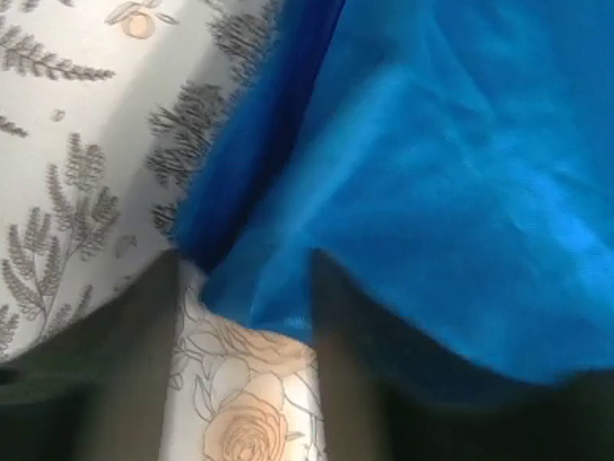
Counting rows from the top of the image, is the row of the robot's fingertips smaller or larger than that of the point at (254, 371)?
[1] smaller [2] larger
1
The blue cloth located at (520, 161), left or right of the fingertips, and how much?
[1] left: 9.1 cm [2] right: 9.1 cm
2
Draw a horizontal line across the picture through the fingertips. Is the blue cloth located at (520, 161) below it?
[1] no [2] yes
1
